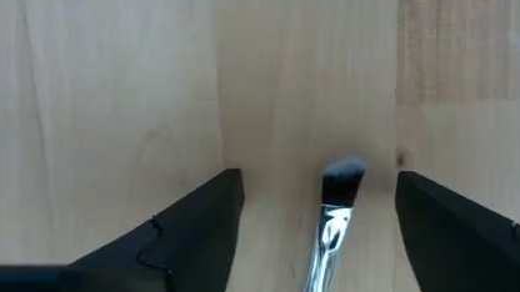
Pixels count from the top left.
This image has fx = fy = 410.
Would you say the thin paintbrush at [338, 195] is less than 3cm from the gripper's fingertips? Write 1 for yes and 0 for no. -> 1
